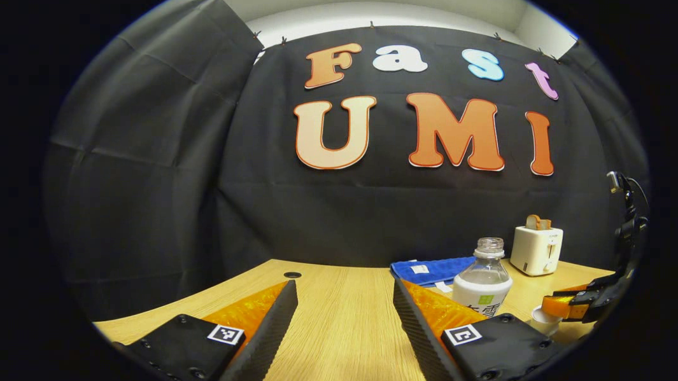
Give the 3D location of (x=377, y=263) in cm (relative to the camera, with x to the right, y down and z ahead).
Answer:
(12.4, 26.6, 60.5)

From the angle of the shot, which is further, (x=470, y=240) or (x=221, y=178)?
(x=221, y=178)

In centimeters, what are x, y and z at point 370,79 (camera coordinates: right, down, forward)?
(11.6, -48.7, 66.7)

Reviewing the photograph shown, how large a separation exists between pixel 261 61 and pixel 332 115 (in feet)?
2.014

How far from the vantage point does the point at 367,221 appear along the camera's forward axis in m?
0.611

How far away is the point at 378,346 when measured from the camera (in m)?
0.201

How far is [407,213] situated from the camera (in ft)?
1.937

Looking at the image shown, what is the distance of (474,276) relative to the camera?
13.8 cm

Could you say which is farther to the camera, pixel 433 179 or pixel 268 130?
pixel 268 130

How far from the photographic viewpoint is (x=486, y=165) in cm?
54.8

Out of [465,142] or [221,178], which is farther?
[221,178]

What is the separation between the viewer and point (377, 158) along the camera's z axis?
0.614 meters

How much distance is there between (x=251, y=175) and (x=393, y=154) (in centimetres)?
49.1

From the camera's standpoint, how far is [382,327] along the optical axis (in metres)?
0.255

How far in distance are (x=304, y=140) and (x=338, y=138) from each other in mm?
116

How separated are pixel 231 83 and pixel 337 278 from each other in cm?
100.4

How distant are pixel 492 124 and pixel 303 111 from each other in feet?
2.284

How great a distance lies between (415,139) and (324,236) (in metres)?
0.455

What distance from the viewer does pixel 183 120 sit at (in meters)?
0.536

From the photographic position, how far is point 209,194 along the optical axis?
66.4 centimetres

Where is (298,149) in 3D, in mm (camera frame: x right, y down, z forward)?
(-136, -157, 667)
